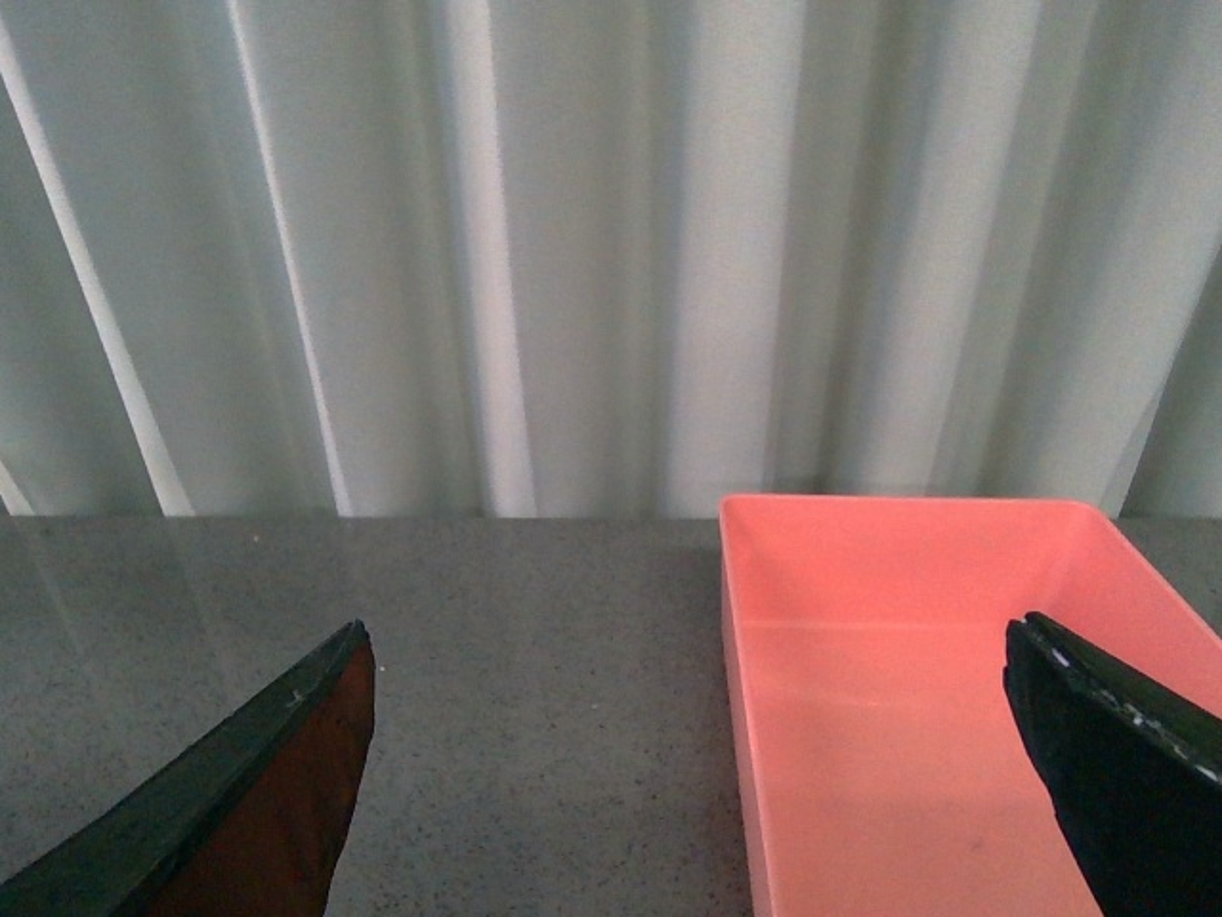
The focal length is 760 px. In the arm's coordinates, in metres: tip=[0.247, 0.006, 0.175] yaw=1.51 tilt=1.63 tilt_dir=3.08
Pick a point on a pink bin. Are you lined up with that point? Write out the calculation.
Pink bin: at (898, 801)
Where the gripper would land, going straight down: below the image
Gap right in the image ≈ 0.143 m
Gap up in the image ≈ 0.210 m
Image right, in the arm's axes = (cos(yaw), sin(yaw)) = (cos(1.51), sin(1.51)) = (0.061, 0.998)
Image up, in the arm's axes = (-sin(yaw), cos(yaw)) = (-0.998, 0.061)
Move = gap right · image right + gap up · image up = 0.143 · (0.061, 0.998) + 0.210 · (-0.998, 0.061) = (-0.201, 0.156) m
New position = tip + move = (0.247, 0.006) + (-0.201, 0.156) = (0.046, 0.162) m
Distance to move = √((-0.201)² + 0.156²) = 0.254 m
Lined up (within 0.02 m)? 0.254 ≥ 0.02, so no
